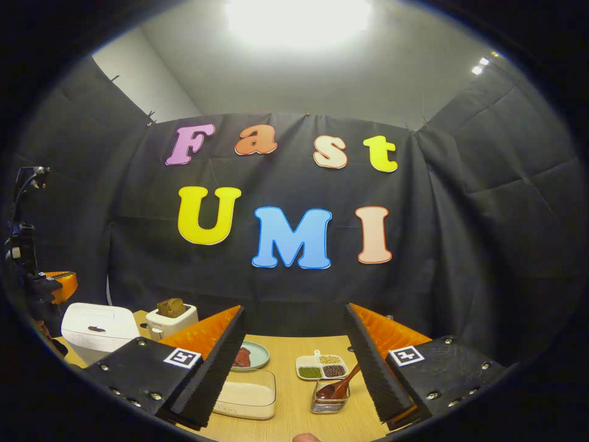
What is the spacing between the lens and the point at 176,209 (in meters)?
0.855

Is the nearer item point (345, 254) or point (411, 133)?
point (345, 254)

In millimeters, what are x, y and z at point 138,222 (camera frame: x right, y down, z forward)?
(-830, 5, 808)

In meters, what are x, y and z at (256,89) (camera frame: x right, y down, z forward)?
(-0.464, -1.849, 1.907)

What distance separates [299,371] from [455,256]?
0.784 m

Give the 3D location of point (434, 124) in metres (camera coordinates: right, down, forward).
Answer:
(0.937, -0.742, 0.919)

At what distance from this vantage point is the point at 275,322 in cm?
75.8

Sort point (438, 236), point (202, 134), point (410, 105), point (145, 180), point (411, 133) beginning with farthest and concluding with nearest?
point (410, 105)
point (411, 133)
point (202, 134)
point (145, 180)
point (438, 236)

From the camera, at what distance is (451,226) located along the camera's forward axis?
697mm

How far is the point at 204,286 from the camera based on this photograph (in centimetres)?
78.3

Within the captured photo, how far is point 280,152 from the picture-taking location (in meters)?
0.984

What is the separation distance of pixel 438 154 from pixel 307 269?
41.03 inches

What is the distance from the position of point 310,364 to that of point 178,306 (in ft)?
1.584

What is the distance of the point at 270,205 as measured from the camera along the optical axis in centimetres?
89.5

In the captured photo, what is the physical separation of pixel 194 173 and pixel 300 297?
863 millimetres

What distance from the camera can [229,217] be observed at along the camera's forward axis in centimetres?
86.8

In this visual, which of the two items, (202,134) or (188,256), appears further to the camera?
(202,134)

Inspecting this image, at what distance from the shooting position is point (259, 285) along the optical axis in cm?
80.1

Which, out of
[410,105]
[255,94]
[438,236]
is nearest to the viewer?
[438,236]

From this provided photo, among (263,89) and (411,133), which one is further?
(263,89)

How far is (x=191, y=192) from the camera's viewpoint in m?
0.882

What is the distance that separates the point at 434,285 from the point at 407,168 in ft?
2.459

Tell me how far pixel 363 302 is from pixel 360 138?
1.043m
